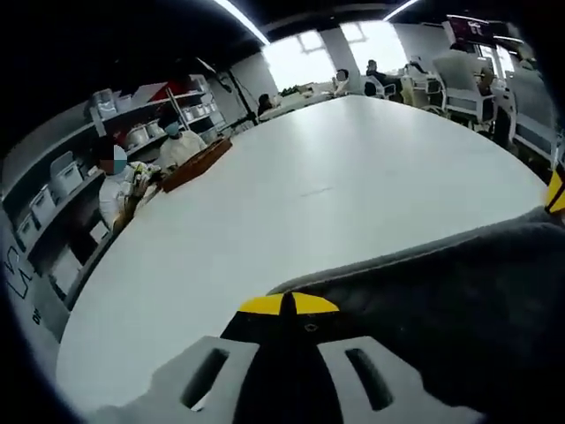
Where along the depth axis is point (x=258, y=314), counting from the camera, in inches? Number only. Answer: 3.4
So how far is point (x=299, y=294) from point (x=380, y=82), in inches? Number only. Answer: 185.2
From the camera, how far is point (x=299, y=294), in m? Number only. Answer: 0.105
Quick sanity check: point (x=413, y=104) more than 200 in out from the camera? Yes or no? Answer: No.
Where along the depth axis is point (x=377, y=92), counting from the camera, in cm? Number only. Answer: 329.4
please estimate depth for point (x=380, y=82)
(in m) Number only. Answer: 3.059
